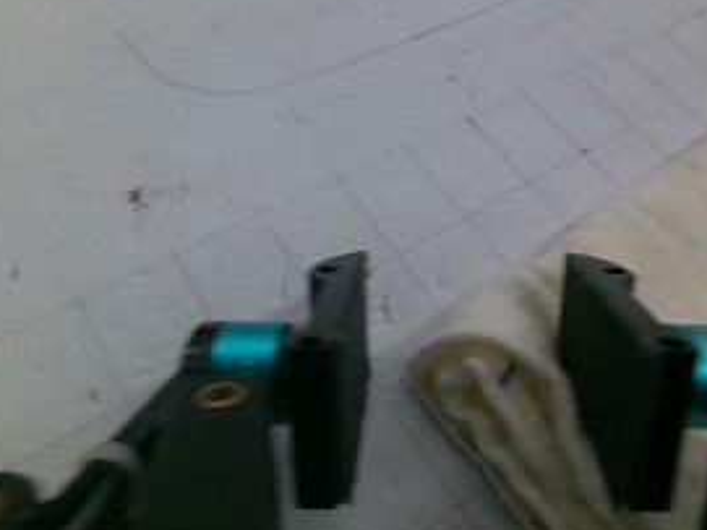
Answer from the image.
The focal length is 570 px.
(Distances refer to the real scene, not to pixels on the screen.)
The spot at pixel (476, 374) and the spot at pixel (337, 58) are 0.101 m apart.
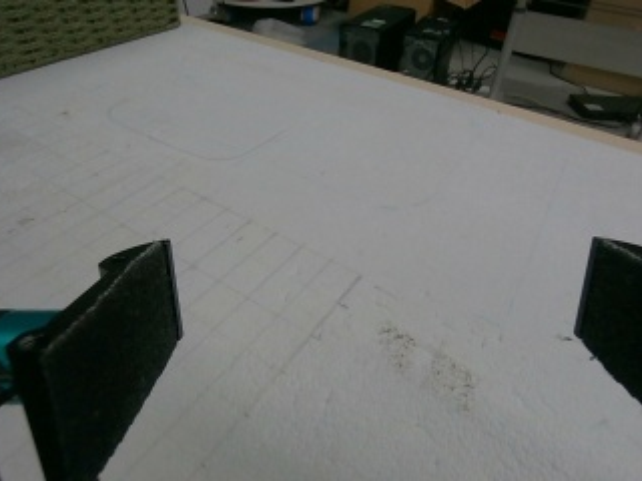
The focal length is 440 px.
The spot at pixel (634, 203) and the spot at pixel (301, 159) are 0.242 m apart.
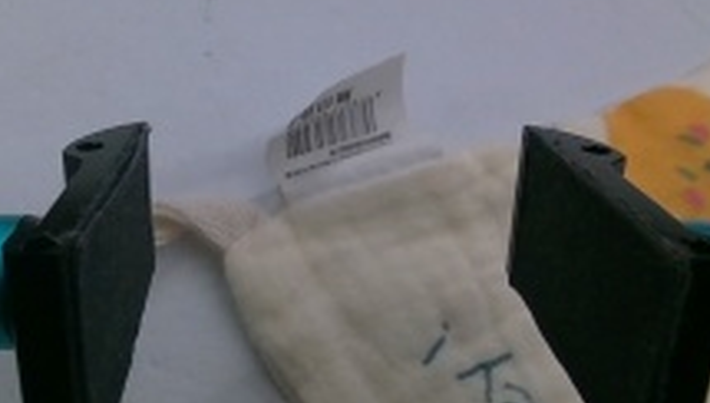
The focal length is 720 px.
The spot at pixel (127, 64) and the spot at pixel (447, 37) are 0.072 m apart.
